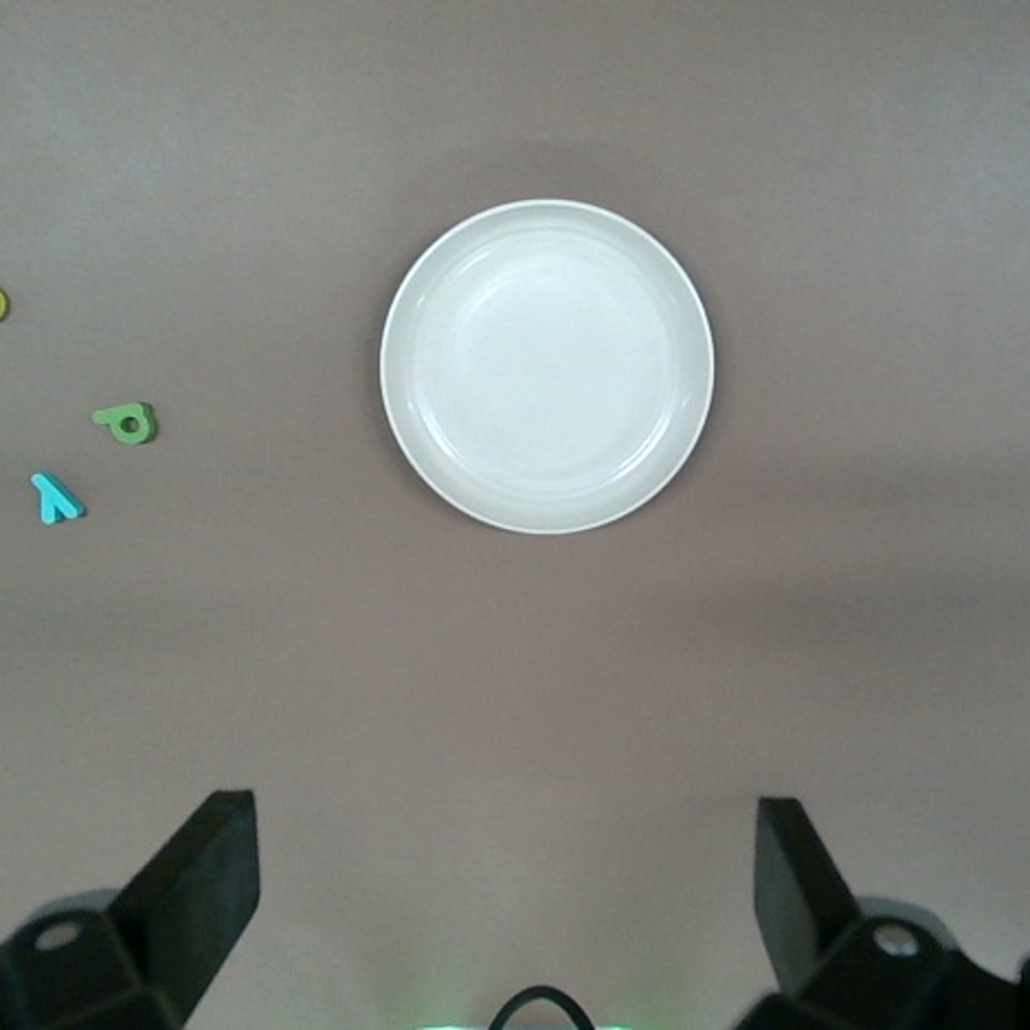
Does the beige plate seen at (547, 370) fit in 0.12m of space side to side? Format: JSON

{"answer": false}

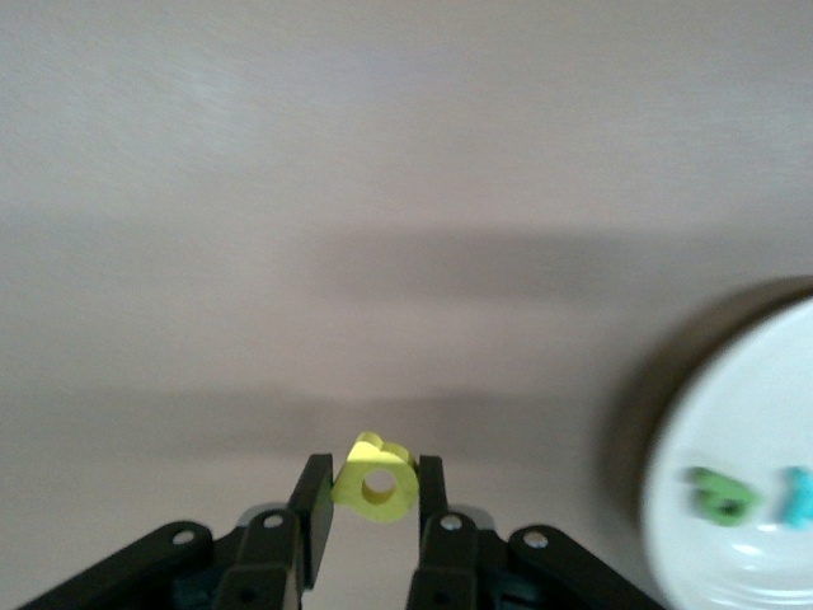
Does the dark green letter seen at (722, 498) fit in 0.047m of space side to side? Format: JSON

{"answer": true}

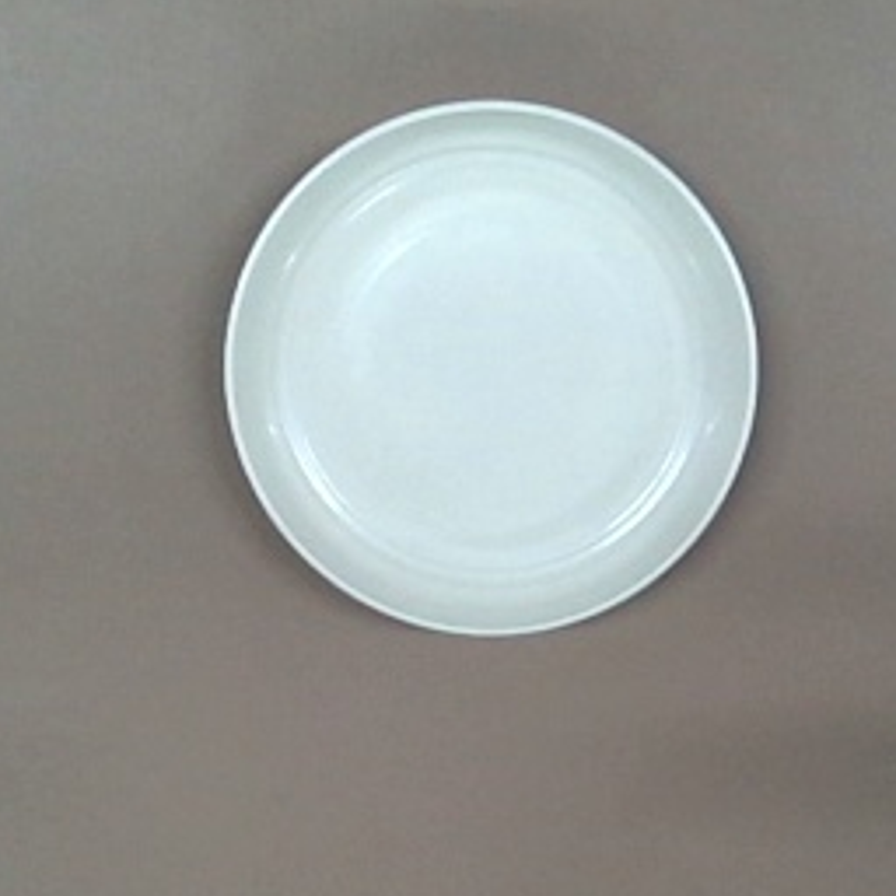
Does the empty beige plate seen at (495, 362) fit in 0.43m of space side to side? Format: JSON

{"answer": true}

